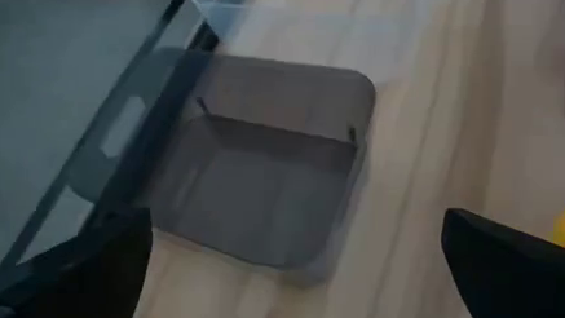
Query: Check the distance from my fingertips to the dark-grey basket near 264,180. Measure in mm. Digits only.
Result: 237
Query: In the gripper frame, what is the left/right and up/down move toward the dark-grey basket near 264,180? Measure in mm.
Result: 13 left, 80 down
